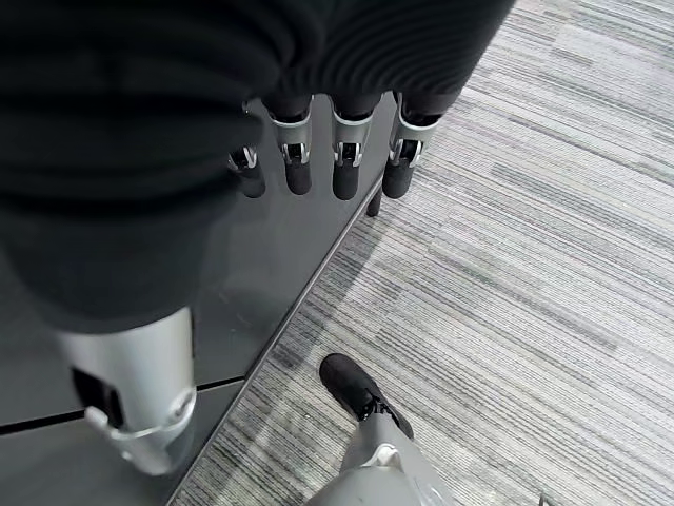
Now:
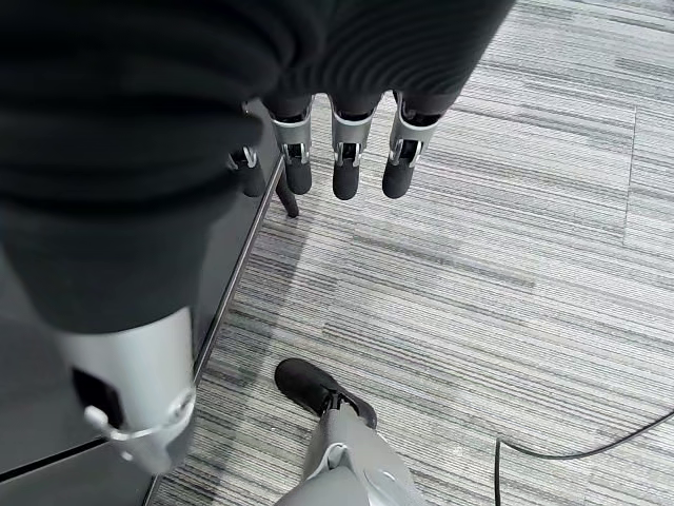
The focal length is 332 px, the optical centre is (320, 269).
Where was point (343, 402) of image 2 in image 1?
[386, 412]
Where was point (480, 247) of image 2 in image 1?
[565, 293]
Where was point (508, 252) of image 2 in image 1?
[594, 306]
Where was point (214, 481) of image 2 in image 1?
[242, 449]
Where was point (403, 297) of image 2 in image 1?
[468, 325]
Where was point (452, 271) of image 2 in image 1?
[527, 311]
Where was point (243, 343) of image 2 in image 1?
[297, 326]
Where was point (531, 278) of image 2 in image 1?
[614, 340]
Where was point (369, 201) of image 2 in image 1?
[452, 217]
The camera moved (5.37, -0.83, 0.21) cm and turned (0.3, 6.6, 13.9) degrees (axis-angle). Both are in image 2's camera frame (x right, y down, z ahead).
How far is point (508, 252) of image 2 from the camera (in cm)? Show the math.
Match in image 1: (594, 306)
Lens distortion: small
With the camera's turn undone = (594, 306) rotated by (-0.3, -6.6, -13.9) degrees = (536, 248)
Disparity in x = 536 − 508 = 28 px
Pixels from centre = 536 − 320 = 216 px
Depth = (focal length × move right − pixels from centre × move ahead) ÷ disparity = (332 × 5.37 − 216 × 0.21) ÷ 28 = (1782.84 − 45.36) ÷ 28 = 1737.48 ÷ 28 = 62.1 cm
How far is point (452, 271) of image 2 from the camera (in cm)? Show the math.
Match in image 1: (527, 311)
Lens distortion: small
With the camera's turn undone = (527, 311) rotated by (-0.3, -6.6, -13.9) degrees = (481, 267)
Disparity in x = 481 − 452 = 29 px
Pixels from centre = 481 − 320 = 161 px
Depth = (focal length × move right − pixels from centre × move ahead) ÷ disparity = (332 × 5.37 − 161 × 0.21) ÷ 29 = (1782.84 − 33.81) ÷ 29 = 1749.03 ÷ 29 = 60.3 cm
